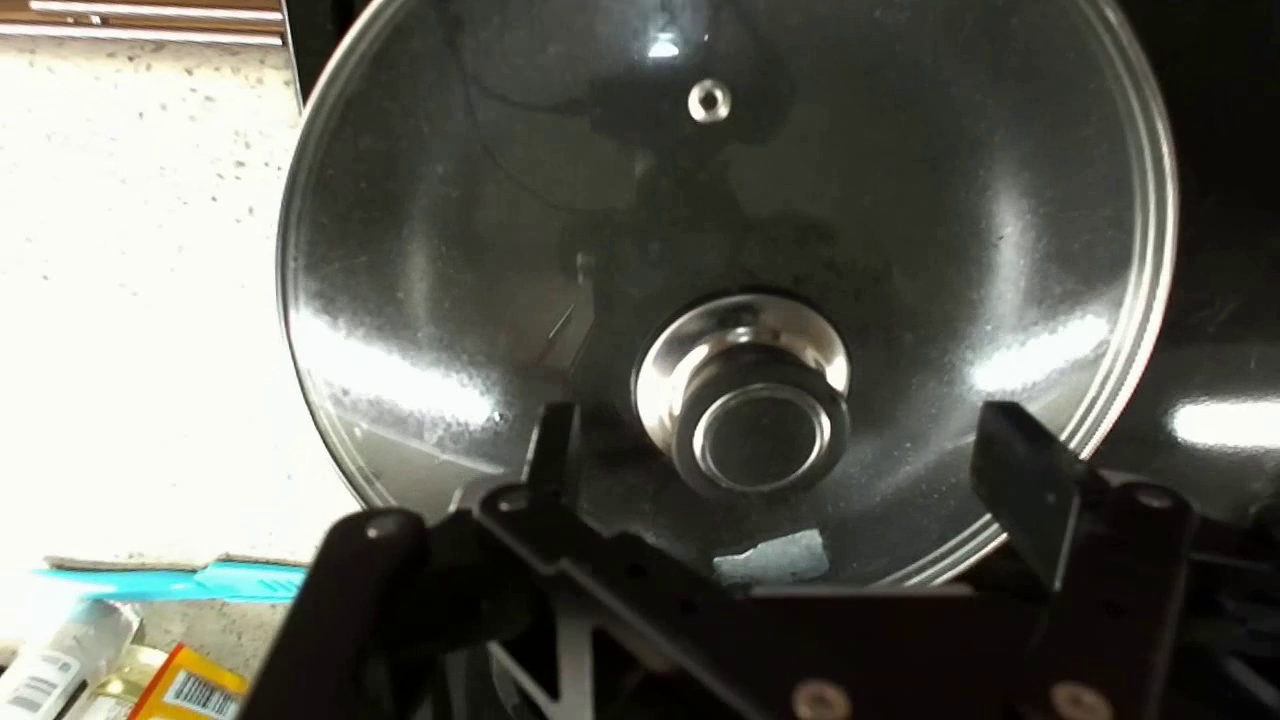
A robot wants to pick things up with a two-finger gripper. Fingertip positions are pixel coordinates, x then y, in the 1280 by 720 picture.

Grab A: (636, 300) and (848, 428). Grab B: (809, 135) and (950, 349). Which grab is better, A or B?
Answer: A

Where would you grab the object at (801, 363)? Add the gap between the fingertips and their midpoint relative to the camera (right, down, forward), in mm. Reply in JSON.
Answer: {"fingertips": [[629, 432], [863, 348]], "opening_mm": 71, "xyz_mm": [29, 8, 204]}

